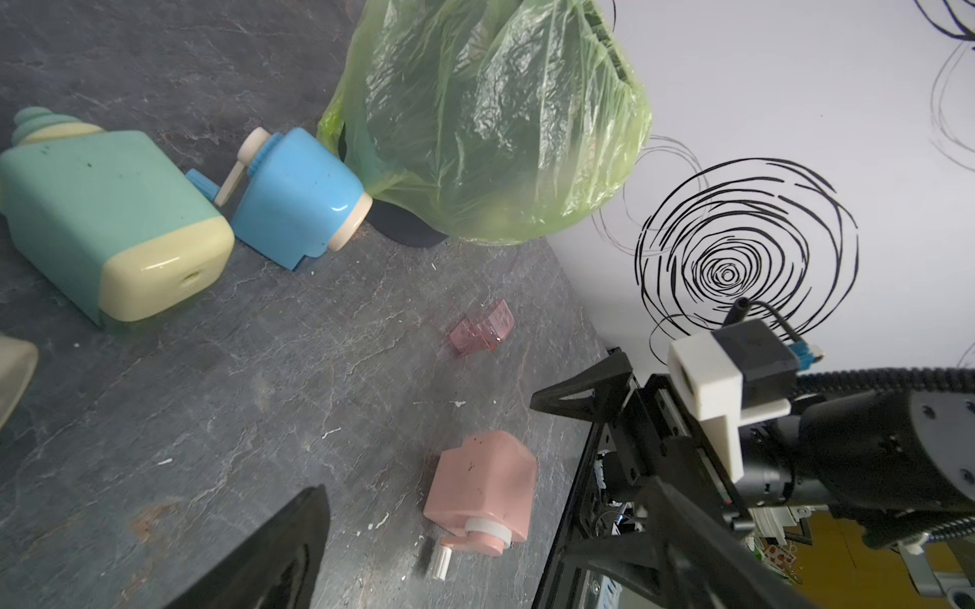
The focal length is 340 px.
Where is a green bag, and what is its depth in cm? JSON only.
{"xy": [489, 106], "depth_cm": 20.0}
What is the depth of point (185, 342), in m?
0.21
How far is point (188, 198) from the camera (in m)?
0.17
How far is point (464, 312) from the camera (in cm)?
41.3
